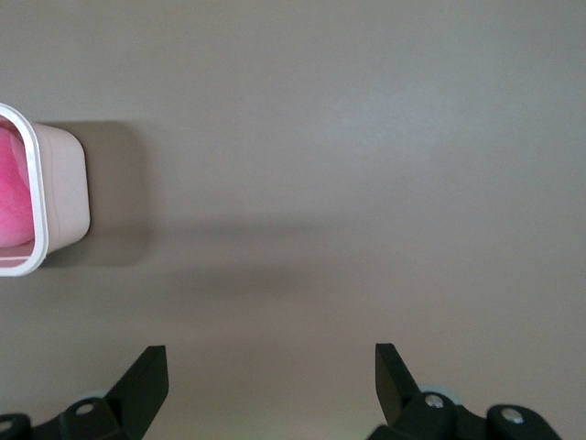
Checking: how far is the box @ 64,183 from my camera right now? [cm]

53.4 cm

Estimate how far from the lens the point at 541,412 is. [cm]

59.0 cm

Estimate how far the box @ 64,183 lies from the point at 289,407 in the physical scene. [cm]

53.1 cm

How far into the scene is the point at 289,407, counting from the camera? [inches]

25.1 in

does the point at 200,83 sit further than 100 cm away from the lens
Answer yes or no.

no

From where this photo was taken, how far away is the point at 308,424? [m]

0.639 m

